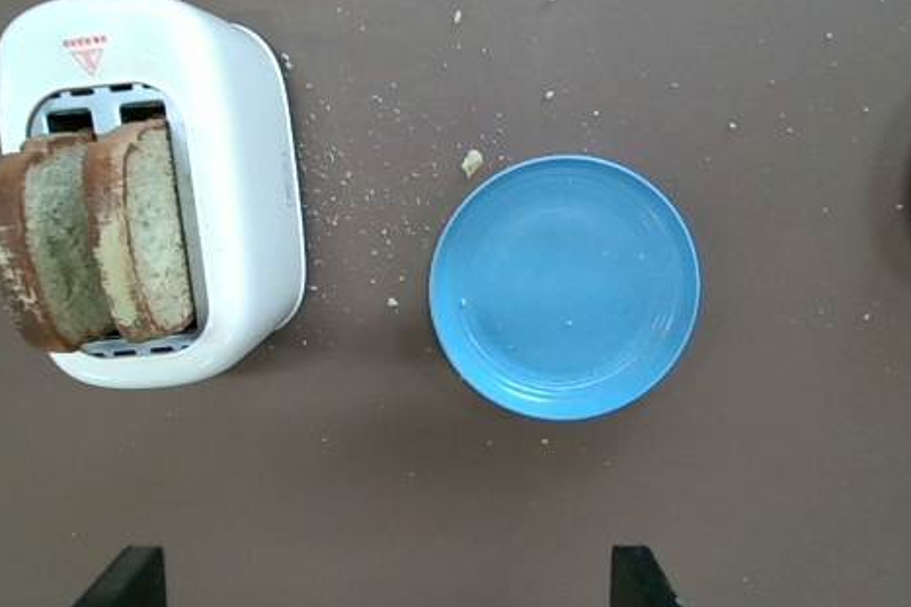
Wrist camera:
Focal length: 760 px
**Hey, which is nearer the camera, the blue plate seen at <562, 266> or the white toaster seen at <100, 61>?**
The white toaster

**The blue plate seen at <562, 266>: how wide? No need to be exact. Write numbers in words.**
One hundred ninety-eight millimetres

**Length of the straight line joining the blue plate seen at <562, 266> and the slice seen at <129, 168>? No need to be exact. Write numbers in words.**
Three hundred twenty-six millimetres

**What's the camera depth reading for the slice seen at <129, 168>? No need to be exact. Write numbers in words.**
Three hundred fifty-one millimetres

